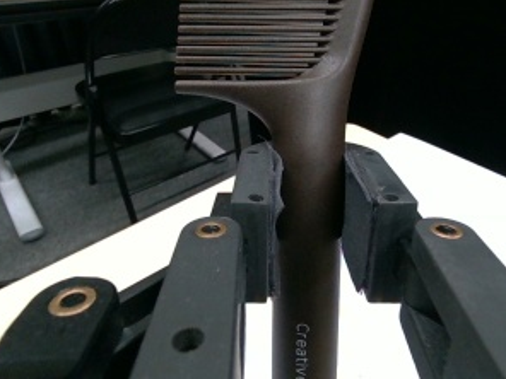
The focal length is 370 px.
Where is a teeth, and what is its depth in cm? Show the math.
Pixel: (258, 16)
Edge pixels: (179, 26), (335, 24)
Apparent size = sqrt((335 - 179)^2 + (26 - 24)^2) = 156 px
Physical size: about 4.0 cm
Distance from the camera = focal length * physical size / apparent size = 370 * 4.0 / 156 = 9.5 cm
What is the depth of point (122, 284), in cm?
35.3
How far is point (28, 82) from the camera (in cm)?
136.7
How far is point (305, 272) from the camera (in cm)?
10.1
